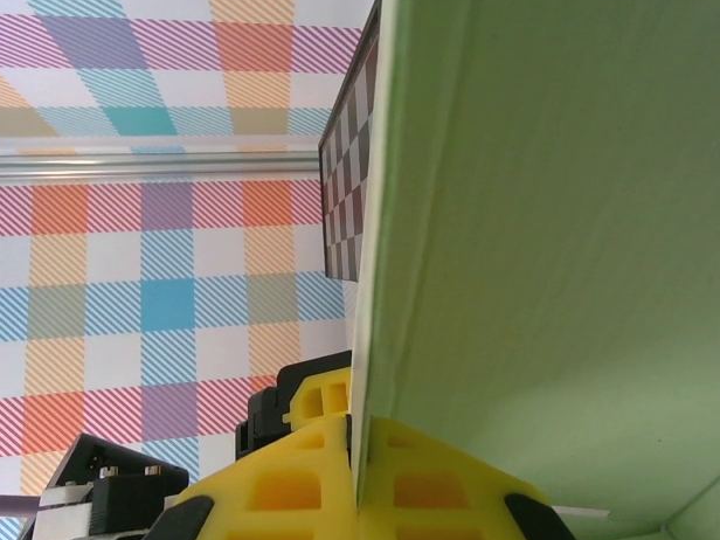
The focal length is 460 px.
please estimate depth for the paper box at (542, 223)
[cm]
8.5 cm.
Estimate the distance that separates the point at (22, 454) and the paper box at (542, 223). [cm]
My estimate is 87.0 cm.
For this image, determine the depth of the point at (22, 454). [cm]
Close to 68.9 cm.
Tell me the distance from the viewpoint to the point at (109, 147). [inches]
Around 29.5 in.
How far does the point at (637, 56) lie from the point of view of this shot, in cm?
6.8 cm.
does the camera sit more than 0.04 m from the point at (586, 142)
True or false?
True
